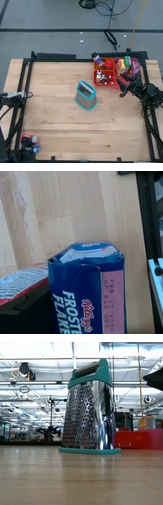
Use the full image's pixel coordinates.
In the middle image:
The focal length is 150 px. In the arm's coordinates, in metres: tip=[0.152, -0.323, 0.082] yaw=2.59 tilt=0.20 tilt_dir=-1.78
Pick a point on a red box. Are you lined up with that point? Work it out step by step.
Red box: at (0, 289)
Going straight down, the gripper lands at: (115, 258)
Error right in the picture ≈ -0.090 m
Error up in the picture ≈ -0.010 m
Picture right, in the arm's axes = (cos(yaw), sin(yaw)) = (cos(2.59), sin(2.59)) = (-0.852, 0.524)
Picture up, in the arm's axes = (-sin(yaw), cos(yaw)) = (-0.524, -0.852)
Move = error right × picture right + error up × picture up = -0.090 × (-0.852, 0.524) + (-0.010) × (-0.524, -0.852) = (0.082, -0.039) m
Target = tip + move = (0.152, -0.323) + (0.082, -0.039) = (0.234, -0.362) m
Length of the move = √(0.082² + (-0.039)²) = 0.091 m
Lined up (within 0.02 m)? 0.091 ≥ 0.02, so no
